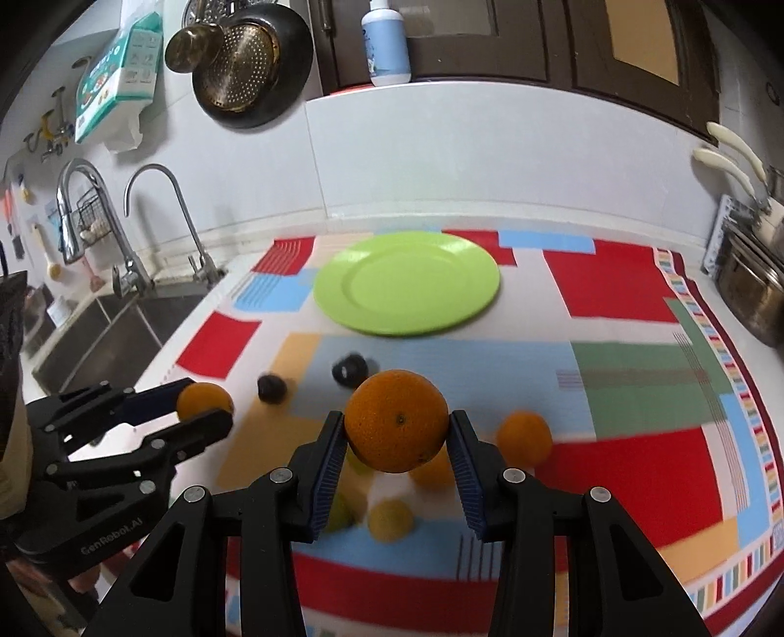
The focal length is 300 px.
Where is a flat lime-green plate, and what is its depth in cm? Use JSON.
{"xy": [406, 283], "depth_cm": 35.7}
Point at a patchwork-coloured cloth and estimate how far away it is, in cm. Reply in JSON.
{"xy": [612, 289], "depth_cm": 31.4}
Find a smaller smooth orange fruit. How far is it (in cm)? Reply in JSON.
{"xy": [203, 398], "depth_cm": 14.8}
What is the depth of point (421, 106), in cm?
32.1
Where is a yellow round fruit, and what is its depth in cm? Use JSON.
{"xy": [390, 519], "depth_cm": 15.1}
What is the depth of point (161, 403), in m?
0.141
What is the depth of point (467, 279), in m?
0.339
